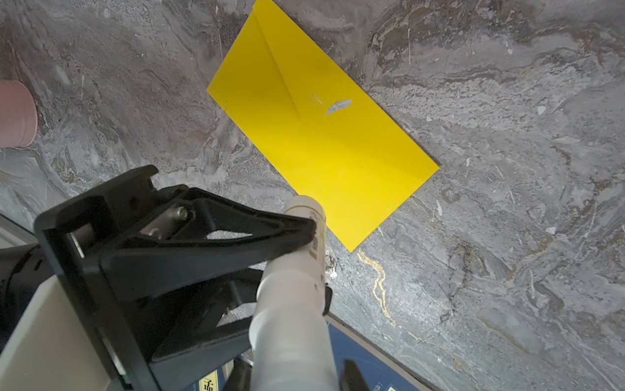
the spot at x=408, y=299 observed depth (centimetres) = 32
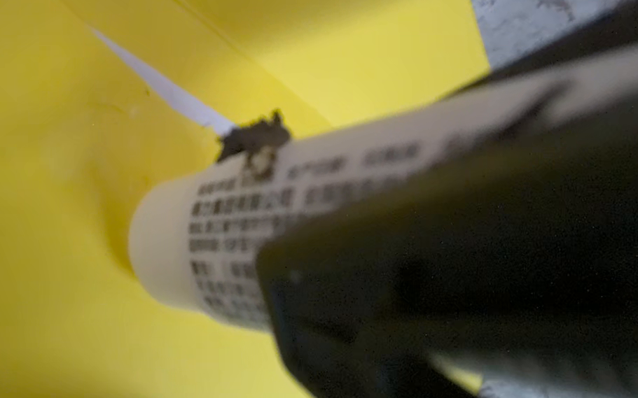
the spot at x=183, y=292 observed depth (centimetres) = 7
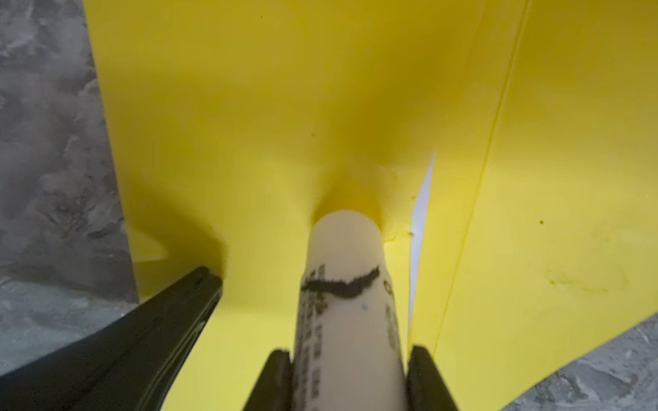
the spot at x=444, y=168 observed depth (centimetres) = 12
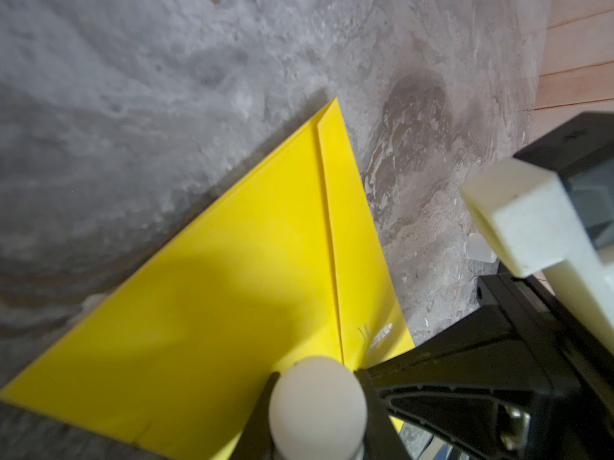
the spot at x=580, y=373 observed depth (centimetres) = 10
